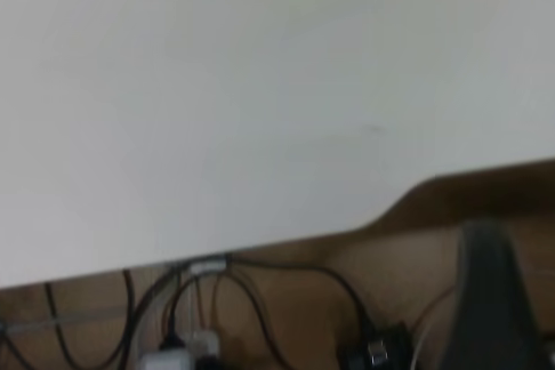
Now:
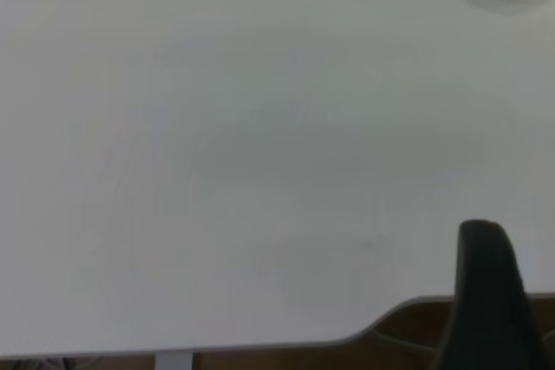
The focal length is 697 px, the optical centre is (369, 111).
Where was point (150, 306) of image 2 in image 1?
[161, 216]
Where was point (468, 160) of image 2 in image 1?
[473, 22]
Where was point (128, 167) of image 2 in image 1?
[108, 74]
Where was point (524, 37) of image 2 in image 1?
out of view
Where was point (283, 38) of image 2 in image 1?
out of view
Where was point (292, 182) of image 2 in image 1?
[287, 70]
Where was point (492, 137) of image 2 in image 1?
out of view
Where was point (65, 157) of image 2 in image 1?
[39, 71]
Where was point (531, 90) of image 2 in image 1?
out of view
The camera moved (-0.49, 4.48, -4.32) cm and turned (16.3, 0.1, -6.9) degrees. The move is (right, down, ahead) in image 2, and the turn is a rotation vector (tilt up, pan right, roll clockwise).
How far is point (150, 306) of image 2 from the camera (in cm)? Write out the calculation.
In image 1: (161, 216)
Lens distortion: small
Corrected for the turn = (161, 216) rotated by (-16.3, -0.1, 6.9) degrees = (117, 404)
Shift in y = 404 - 306 = 98 px
Pixels from centre = 404 - 111 = 293 px
Depth = (focal length × move down - pixels from centre × move ahead) / shift = (697 × 4.48 - 293 × (-4.32)) / 98 = (3122.56 - (-1265.76)) / 98 = 4388.32 / 98 = 44.8 cm
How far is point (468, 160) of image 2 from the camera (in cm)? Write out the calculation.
In image 1: (473, 22)
Lens distortion: small
Corrected for the turn = (473, 22) rotated by (-16.3, -0.1, 6.9) degrees = (470, 234)
Shift in y = 234 - 160 = 74 px
Pixels from centre = 234 - 111 = 123 px
Depth = (focal length × move down - pixels from centre × move ahead) / shift = (697 × 4.48 - 123 × (-4.32)) / 74 = (3122.56 - (-531.36)) / 74 = 3653.92 / 74 = 49.4 cm
